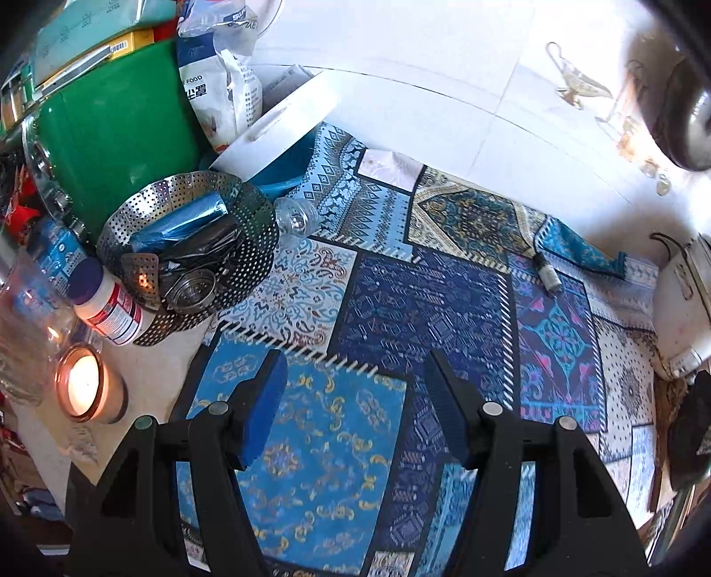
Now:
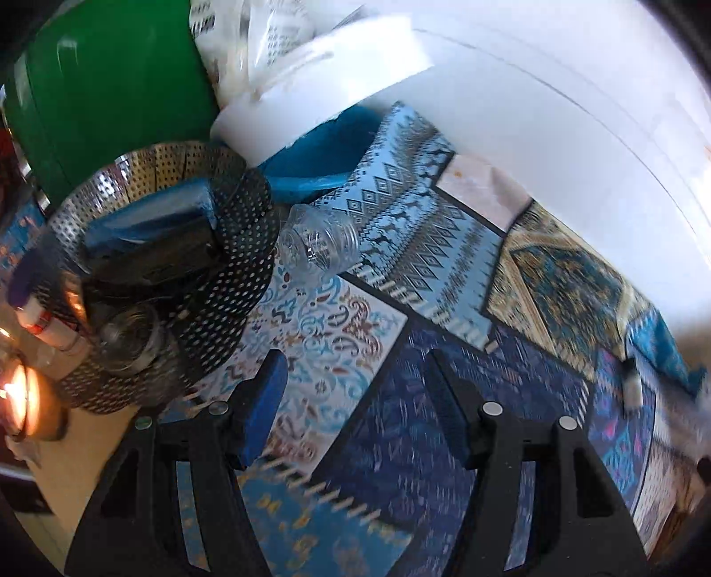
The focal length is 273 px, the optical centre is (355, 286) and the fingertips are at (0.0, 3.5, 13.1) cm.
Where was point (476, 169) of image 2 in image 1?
[382, 156]
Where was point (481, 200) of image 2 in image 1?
[389, 175]
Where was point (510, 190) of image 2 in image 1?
[408, 163]
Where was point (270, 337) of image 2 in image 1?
[277, 280]
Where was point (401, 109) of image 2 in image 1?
[324, 128]
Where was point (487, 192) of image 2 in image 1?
[393, 169]
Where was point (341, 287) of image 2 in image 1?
[312, 244]
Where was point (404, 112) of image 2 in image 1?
[327, 129]
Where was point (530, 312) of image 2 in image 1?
[441, 237]
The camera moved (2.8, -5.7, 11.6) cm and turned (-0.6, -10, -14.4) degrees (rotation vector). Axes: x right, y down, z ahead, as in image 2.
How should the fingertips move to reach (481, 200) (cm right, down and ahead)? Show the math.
Same point in image 1: (389, 175)
Lens distortion: large, but it has little effect on this depth
Without the rotation = (389, 175) rotated by (0.6, 10, 14.4) degrees = (468, 185)
Parallax in y = 185 − 200 = -15 px
Pixels from centre = 185 − 286 = -101 px
Depth = (focal length × move down − pixels from centre × move ahead) / parallax = (273 × (-5.7) − (-101) × 11.6) / (-15) = (-1556.1 − (-1171.6)) / (-15) = -384.5 / (-15) = 25.6 cm
Right of the camera ≈ 13.2 cm
Down from the camera ≈ -9.1 cm
From the fingertips = (right, down, depth) − fingertips = (13.2, -9.1, 25.6) − (0.0, 3.5, 13.1) = (13.2, -12.6, 12.5) cm
Between the fingers? no
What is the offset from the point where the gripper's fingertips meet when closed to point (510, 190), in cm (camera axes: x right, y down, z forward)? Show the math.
Same point in image 1: (408, 163)
Lens distortion: too large to triangulate
Depth by eye ≈ 26.1 cm
Right of the camera ≈ 17.7 cm
Down from the camera ≈ -11.0 cm
From the fingertips = (right, down, depth) − fingertips = (17.7, -11.0, 26.1) − (0.0, 3.5, 13.1) = (17.7, -14.5, 13.0) cm
Between the fingers? no
